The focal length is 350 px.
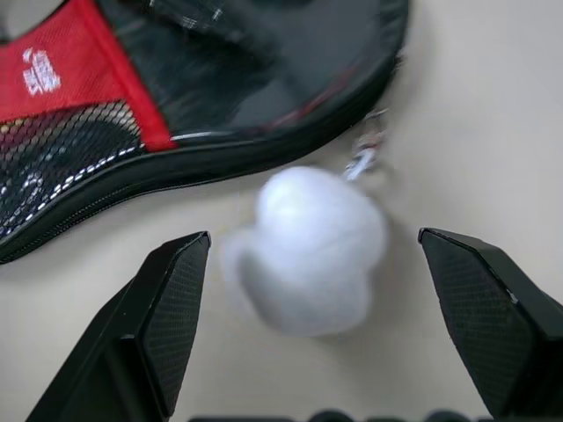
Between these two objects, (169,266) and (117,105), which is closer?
(169,266)

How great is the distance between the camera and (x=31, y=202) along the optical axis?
15.3 cm

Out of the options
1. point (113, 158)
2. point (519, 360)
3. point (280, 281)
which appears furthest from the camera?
point (113, 158)

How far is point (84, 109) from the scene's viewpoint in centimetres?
16.0

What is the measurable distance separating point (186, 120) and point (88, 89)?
55 millimetres

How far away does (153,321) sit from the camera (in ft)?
0.209

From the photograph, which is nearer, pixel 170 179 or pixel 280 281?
pixel 280 281

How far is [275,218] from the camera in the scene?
11.6 centimetres

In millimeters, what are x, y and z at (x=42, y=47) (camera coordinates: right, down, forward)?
(-119, -83, 174)

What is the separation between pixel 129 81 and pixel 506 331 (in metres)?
0.171

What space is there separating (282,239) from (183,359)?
48 millimetres

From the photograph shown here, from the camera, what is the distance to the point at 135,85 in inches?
6.33

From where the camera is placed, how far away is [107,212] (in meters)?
0.171

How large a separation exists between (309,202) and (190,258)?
4.7cm

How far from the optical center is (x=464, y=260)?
0.081 meters

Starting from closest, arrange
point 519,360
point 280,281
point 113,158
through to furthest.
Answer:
point 519,360
point 280,281
point 113,158

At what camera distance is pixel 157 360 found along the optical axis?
0.065 m

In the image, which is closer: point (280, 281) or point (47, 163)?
point (280, 281)

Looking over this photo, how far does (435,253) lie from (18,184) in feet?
0.567

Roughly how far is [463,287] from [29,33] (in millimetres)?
224

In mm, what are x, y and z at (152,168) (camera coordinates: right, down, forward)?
(-57, -19, 158)

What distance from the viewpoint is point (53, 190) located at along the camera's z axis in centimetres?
15.3

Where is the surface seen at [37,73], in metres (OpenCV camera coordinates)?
(-0.119, -0.068, 0.170)
